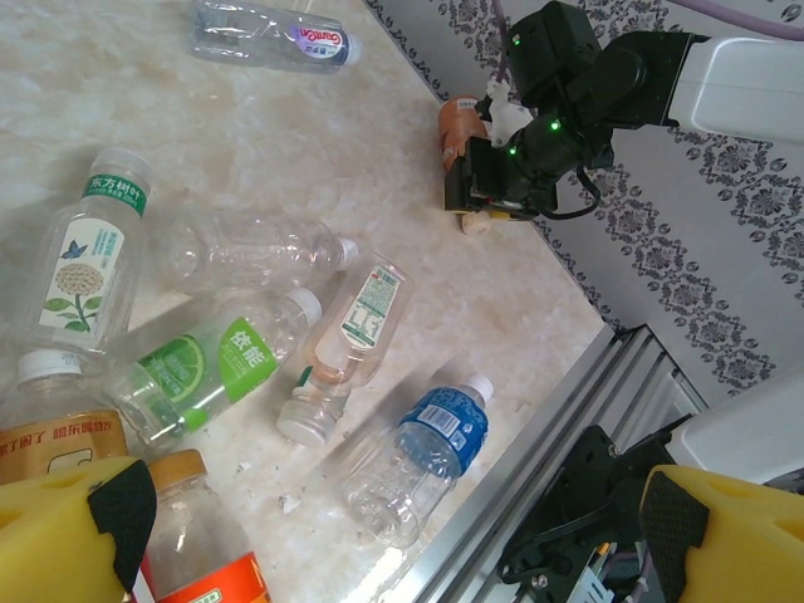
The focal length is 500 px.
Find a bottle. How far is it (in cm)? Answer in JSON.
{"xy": [417, 464], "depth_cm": 37.1}
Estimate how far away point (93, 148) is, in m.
0.395
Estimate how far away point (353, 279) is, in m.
0.402
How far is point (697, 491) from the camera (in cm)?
7.9
